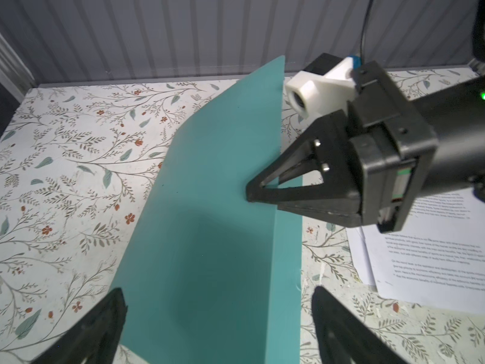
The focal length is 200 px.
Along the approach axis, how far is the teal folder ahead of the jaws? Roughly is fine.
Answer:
5 cm.
